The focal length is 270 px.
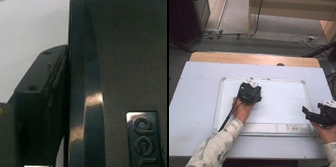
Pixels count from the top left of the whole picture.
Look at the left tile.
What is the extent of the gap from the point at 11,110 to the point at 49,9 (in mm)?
87

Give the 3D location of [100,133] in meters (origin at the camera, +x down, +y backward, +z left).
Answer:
(0.014, -0.078, -0.005)

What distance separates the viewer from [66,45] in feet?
0.313

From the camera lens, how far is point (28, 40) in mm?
135

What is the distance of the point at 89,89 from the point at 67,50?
0.018 meters

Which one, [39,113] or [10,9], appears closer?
[39,113]

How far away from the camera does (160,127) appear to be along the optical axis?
7.7 centimetres

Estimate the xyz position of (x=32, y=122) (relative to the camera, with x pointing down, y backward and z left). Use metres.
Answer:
(0.010, -0.068, 0.013)

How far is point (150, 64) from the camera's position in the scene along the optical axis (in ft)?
0.281

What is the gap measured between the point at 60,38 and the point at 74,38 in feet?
0.148

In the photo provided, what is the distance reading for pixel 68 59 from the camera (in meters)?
0.091

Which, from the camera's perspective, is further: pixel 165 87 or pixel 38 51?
pixel 38 51

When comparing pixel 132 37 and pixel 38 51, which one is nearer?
pixel 132 37

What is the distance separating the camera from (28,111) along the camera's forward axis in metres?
0.067

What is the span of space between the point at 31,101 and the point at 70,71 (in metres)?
0.026

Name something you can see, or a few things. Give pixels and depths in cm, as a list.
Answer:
- eraser [135, 99]: 8.1 cm

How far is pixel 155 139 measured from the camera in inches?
2.97

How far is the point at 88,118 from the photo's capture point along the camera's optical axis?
0.080 meters
